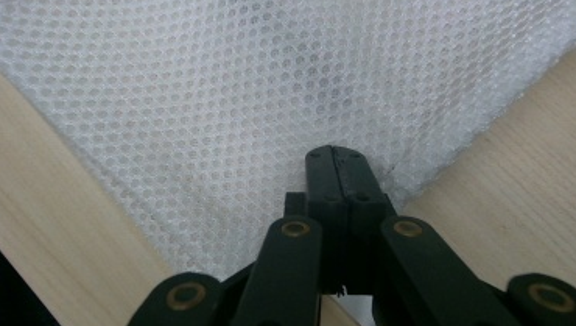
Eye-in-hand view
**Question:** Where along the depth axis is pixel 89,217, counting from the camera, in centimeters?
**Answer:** 12.1

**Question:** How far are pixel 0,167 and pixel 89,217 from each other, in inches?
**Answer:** 1.5

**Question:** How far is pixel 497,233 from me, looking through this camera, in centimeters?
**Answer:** 10.5

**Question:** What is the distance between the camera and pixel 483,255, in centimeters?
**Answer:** 10.5

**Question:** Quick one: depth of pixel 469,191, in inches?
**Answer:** 4.2

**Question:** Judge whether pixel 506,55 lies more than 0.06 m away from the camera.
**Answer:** Yes

